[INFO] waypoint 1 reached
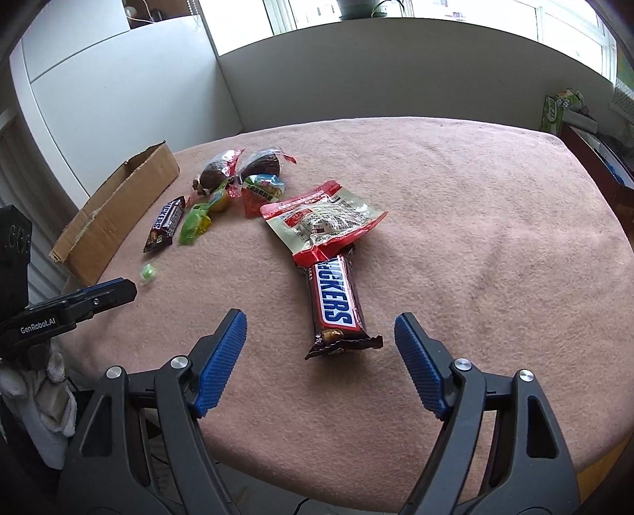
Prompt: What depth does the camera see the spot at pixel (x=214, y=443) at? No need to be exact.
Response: In camera coordinates, the spot at pixel (x=214, y=443) has a depth of 97 millimetres.

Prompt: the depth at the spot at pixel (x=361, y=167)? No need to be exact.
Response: Seen from the camera, the spot at pixel (x=361, y=167) lies at a depth of 235 millimetres.

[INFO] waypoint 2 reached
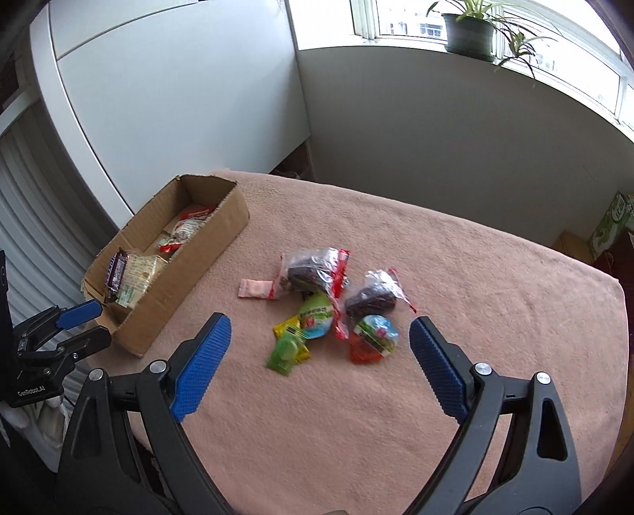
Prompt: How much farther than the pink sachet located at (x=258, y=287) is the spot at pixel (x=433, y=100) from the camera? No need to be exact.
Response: Subtracting the depth of the pink sachet located at (x=258, y=287) from that of the spot at pixel (x=433, y=100) gives 239 millimetres.

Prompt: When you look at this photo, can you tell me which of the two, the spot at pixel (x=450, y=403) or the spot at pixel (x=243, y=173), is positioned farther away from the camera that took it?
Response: As for the spot at pixel (x=450, y=403) and the spot at pixel (x=243, y=173), the farther away is the spot at pixel (x=243, y=173).

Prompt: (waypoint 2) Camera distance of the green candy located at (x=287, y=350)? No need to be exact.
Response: The green candy located at (x=287, y=350) is at a depth of 202 millimetres.

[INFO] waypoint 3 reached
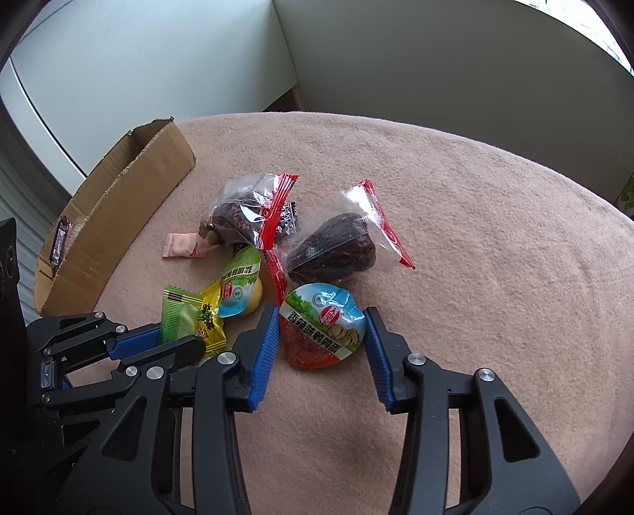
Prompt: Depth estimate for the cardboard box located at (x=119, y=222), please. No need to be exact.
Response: The distance from the camera to the cardboard box located at (x=119, y=222) is 176 millimetres.

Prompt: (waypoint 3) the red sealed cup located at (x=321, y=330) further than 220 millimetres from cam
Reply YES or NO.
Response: NO

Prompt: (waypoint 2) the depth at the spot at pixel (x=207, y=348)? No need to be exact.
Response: Measured from the camera, the spot at pixel (x=207, y=348) is 84 millimetres away.

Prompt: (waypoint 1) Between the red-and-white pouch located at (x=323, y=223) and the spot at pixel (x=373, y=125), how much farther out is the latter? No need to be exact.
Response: Relative to the camera, the spot at pixel (x=373, y=125) is deeper than the red-and-white pouch located at (x=323, y=223) by 130 millimetres.

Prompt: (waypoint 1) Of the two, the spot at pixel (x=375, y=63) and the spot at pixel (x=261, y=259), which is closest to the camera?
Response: Between the spot at pixel (x=375, y=63) and the spot at pixel (x=261, y=259), the one more in the foreground is the spot at pixel (x=261, y=259).

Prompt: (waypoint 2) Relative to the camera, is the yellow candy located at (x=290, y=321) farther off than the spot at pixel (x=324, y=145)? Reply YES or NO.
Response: NO

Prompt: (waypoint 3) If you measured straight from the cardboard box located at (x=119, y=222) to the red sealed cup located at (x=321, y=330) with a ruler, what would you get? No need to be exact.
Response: The segment joining the cardboard box located at (x=119, y=222) and the red sealed cup located at (x=321, y=330) has a length of 214 millimetres.

